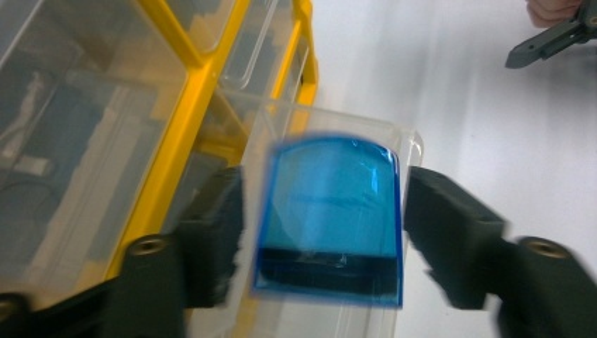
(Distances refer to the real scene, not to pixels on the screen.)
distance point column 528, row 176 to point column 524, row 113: 7.3 cm
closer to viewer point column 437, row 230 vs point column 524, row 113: point column 437, row 230
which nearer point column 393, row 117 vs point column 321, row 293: point column 321, row 293
